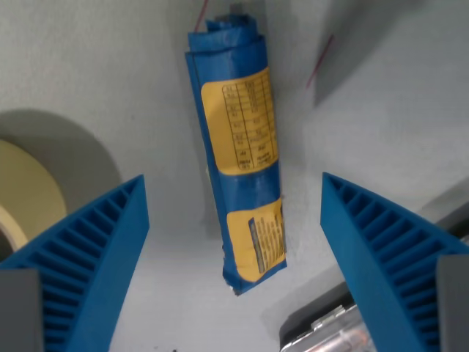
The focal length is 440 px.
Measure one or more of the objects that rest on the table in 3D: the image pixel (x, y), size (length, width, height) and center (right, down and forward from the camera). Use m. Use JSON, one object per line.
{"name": "blue rolled package", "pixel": [228, 67], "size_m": [0.148, 0.037, 0.030], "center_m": [0.004, -0.007, 0.240]}

